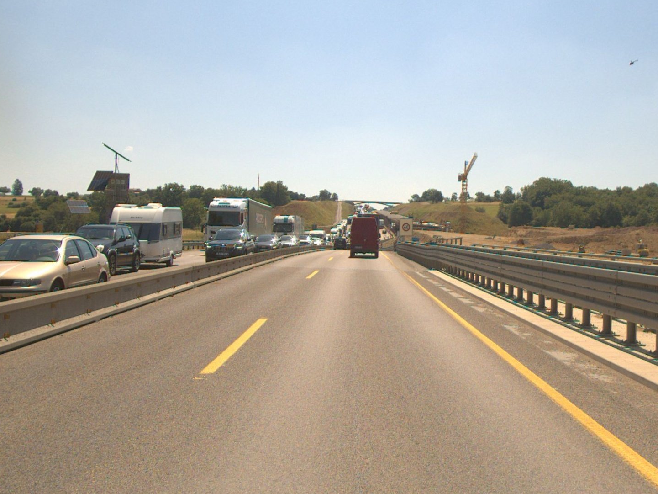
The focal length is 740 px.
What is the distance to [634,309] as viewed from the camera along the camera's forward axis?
32.2ft

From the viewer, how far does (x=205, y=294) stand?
1871 centimetres

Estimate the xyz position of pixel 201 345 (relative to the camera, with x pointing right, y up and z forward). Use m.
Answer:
(-1.74, -1.29, 10.24)

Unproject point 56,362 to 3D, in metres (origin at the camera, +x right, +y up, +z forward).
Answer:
(-3.20, -1.30, 8.95)

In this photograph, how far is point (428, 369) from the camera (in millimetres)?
8405

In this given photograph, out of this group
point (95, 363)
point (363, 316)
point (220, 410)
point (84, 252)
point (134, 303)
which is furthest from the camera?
point (84, 252)

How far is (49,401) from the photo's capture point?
687cm

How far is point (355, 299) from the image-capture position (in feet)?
58.5

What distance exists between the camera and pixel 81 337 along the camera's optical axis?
35.9ft

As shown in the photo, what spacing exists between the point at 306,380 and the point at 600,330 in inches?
233

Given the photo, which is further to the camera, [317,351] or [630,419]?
[317,351]

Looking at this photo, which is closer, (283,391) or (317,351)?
(283,391)

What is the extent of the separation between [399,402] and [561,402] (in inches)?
59.3

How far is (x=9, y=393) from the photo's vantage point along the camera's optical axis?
7.27 meters

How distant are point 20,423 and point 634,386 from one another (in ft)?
19.2

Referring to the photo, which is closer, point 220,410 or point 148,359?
point 220,410

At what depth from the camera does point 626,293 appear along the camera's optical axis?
9.93 metres

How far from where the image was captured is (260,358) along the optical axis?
9.17 m

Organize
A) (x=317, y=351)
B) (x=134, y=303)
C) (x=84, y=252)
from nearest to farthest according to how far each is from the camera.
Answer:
(x=317, y=351)
(x=134, y=303)
(x=84, y=252)

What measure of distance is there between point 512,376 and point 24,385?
506cm

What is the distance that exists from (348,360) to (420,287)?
1288cm

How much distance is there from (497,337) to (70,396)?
6568 millimetres

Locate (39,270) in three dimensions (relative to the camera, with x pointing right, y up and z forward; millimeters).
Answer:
(-5240, -398, 13744)
